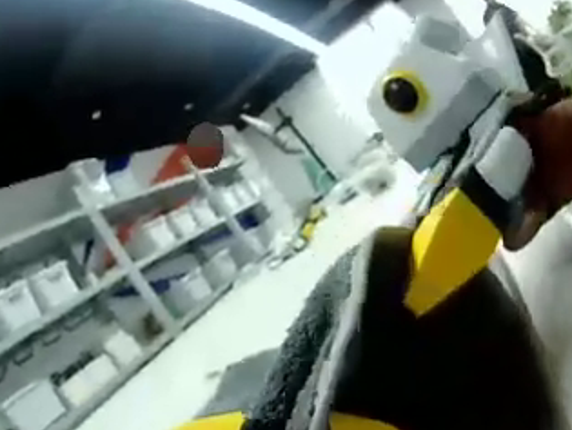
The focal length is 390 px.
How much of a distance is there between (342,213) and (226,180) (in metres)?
3.84

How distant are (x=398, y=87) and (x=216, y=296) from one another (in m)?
3.26

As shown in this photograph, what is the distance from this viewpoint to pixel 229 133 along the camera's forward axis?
5728 millimetres

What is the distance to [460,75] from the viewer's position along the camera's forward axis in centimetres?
18.2

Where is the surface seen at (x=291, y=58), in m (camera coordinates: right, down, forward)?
(0.088, -2.325, 5.422)

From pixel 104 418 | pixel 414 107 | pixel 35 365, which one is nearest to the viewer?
pixel 414 107

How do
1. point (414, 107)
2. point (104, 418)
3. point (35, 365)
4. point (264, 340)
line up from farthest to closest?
1. point (35, 365)
2. point (104, 418)
3. point (264, 340)
4. point (414, 107)

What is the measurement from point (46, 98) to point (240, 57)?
8.269 ft

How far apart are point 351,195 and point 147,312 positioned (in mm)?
2341

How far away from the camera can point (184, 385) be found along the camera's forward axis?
1.967 feet

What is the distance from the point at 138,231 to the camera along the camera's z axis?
123.77 inches

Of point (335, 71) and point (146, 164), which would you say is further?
point (335, 71)

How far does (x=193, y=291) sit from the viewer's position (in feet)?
10.51

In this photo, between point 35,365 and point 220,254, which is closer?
point 35,365

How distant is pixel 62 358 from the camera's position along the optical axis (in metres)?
2.38

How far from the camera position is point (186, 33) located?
3331 mm

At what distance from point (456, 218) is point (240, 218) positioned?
16.196 feet

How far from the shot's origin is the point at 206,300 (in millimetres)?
3215

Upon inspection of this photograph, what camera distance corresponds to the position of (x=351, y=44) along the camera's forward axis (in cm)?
559.5

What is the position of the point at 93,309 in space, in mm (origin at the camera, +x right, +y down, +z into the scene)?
(-1589, 757, 2836)

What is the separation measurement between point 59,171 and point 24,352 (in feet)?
6.16

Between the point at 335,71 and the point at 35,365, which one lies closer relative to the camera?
the point at 35,365

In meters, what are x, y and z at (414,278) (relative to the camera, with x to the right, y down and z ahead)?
(0.043, 0.021, 0.122)
